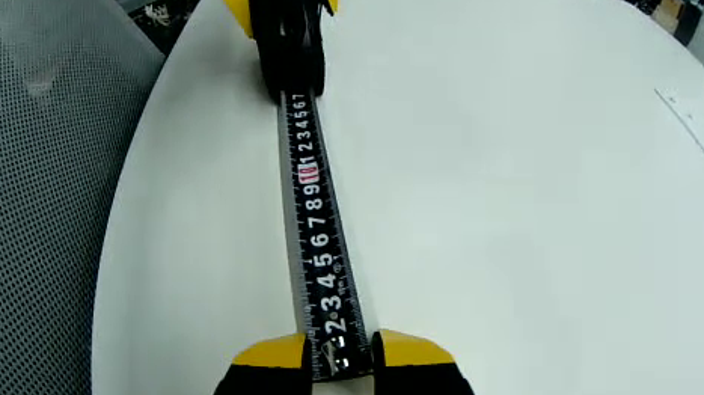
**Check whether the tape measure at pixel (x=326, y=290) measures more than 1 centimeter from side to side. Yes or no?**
Yes

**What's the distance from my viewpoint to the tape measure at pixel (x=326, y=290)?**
Approx. 12.7 centimeters

